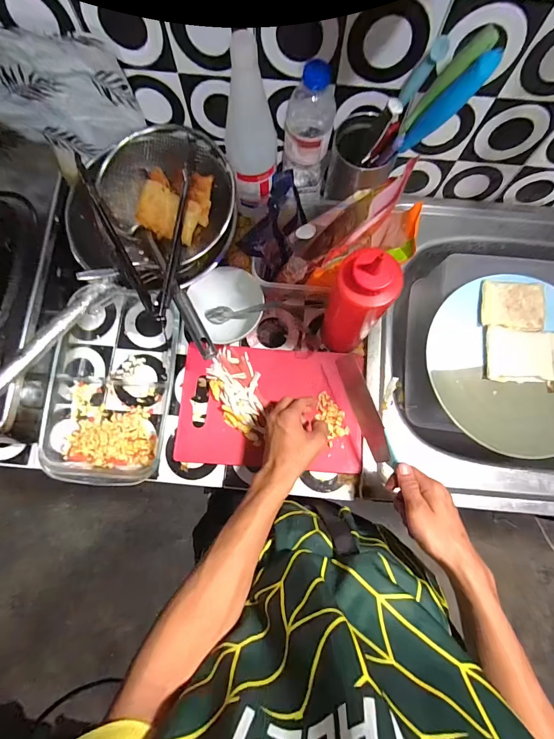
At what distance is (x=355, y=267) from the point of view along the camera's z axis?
1.176ft

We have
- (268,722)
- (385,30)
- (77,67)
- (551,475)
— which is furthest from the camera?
(551,475)

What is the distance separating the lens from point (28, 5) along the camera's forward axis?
388 millimetres

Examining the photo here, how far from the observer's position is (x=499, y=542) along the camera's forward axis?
1.26 m

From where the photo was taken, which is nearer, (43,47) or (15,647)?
(43,47)

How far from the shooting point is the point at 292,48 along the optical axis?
0.40 metres

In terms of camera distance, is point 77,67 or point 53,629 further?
point 53,629

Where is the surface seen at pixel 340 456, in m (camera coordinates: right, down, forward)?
(0.095, 0.131, 0.529)

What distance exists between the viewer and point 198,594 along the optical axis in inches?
13.19

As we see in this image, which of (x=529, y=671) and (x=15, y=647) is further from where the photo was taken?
(x=15, y=647)

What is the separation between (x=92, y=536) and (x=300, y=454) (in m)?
1.16

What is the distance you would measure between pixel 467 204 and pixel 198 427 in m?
0.57

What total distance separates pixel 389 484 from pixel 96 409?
17.50 inches

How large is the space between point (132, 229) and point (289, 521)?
0.48 meters

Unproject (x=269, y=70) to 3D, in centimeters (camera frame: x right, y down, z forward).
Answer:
(-0.9, -36.1, 42.5)

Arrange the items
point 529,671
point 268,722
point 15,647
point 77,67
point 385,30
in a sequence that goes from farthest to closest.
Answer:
1. point 15,647
2. point 77,67
3. point 385,30
4. point 529,671
5. point 268,722

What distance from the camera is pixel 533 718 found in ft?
0.98

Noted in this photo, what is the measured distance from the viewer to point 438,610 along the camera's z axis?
1.217ft

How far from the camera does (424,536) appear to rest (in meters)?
0.38

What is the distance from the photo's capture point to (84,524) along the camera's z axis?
1.25 meters

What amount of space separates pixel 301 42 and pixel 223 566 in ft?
1.88

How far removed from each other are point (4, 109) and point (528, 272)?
31.67 inches

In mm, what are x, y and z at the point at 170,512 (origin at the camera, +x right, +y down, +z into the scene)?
(-406, 542, 1333)
